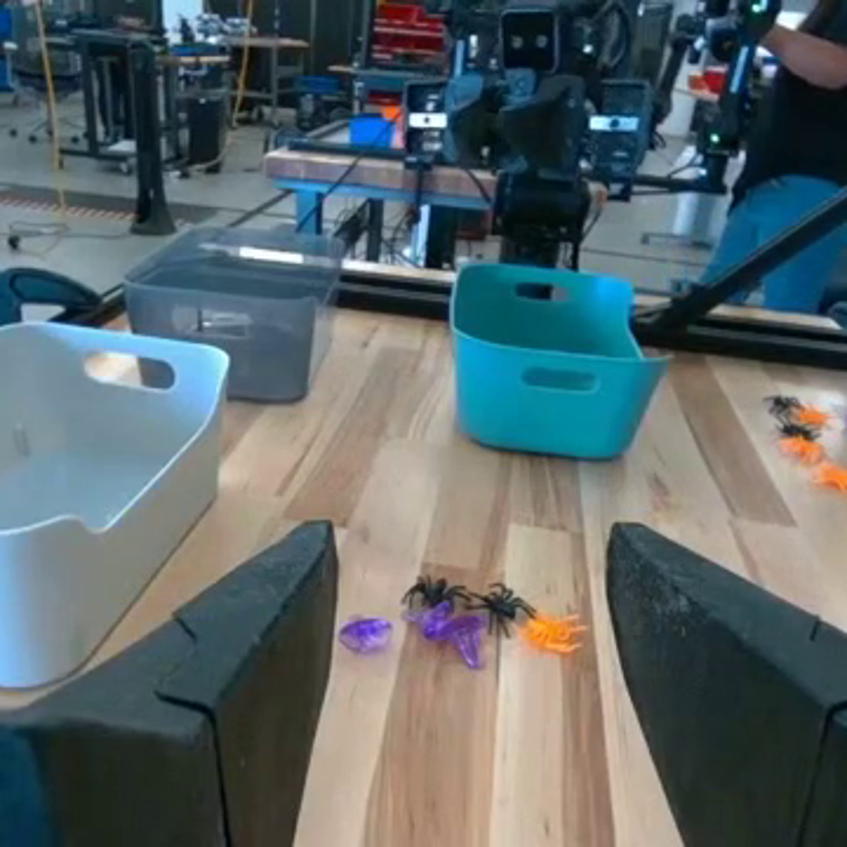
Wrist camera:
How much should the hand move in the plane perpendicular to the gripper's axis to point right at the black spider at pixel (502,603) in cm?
3.4 cm to the right and 15.1 cm down
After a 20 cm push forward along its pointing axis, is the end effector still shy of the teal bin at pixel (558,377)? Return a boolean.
true
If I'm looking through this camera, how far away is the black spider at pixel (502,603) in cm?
37.2 cm
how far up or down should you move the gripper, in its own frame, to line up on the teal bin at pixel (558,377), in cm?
7.8 cm down
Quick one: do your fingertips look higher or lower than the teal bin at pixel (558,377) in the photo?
lower
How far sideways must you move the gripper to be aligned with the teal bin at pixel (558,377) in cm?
8.2 cm to the right
